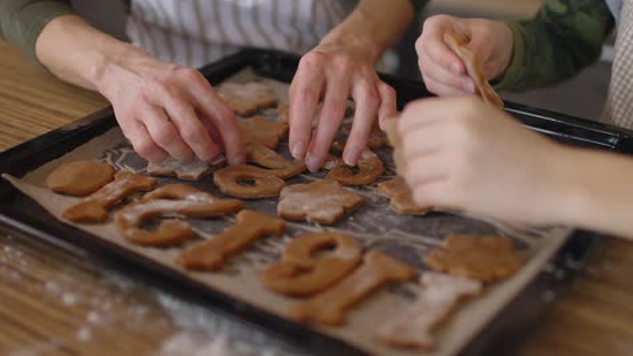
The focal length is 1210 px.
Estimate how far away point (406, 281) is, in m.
0.885
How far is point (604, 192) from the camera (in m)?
0.831
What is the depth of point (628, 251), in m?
0.907
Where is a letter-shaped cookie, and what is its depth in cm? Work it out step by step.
Position in the image: (170, 206)
Opposite edges: (117, 227), (239, 200)
Size in pixels = √((239 − 117)² + (227 − 200)²) = 125 px
Real size ≈ 10.0 cm
Distance from the camera = focal length × real size ÷ size in pixels = 1210 × 10.0 ÷ 125 = 96.8 cm
